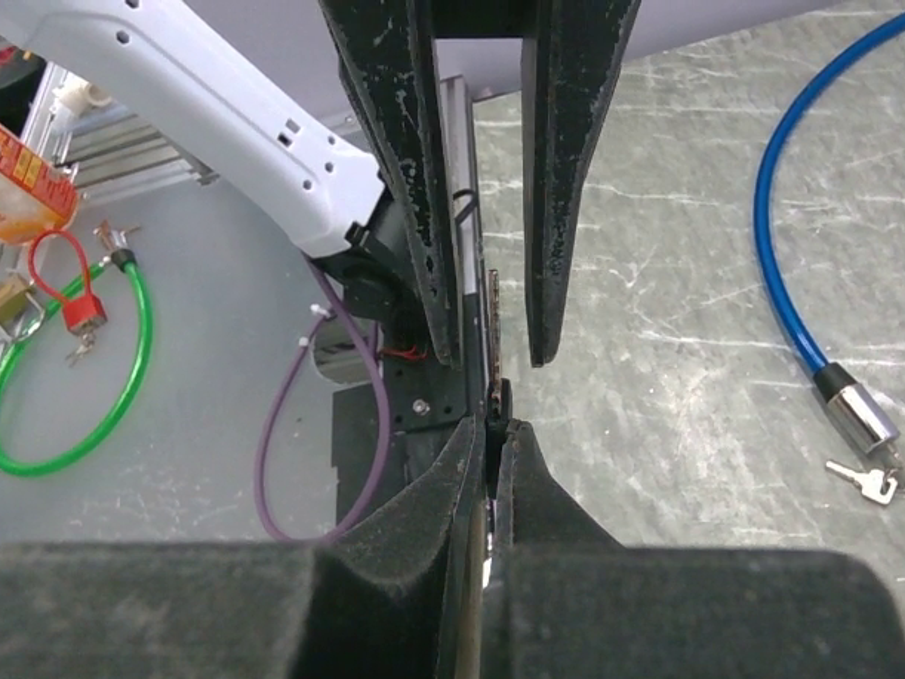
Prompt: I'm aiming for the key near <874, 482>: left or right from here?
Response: Right.

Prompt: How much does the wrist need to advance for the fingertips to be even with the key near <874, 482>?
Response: 11.5 centimetres.

